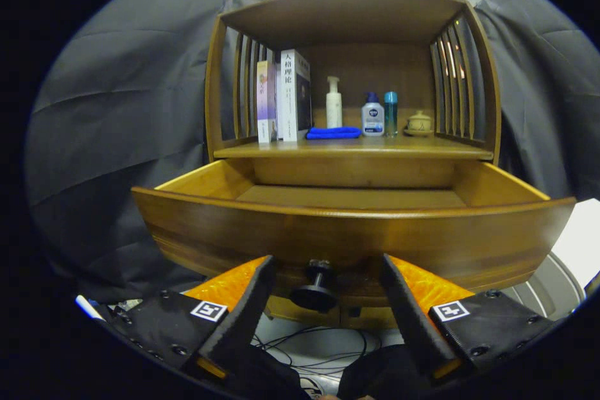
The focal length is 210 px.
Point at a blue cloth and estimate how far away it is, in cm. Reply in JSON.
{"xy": [334, 133], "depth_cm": 50.2}
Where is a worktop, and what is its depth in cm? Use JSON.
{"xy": [359, 147], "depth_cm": 35.2}
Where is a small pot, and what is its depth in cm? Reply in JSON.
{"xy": [419, 124], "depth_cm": 52.1}
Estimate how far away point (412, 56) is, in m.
0.539
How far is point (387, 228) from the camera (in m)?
0.138
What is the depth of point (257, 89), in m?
0.446
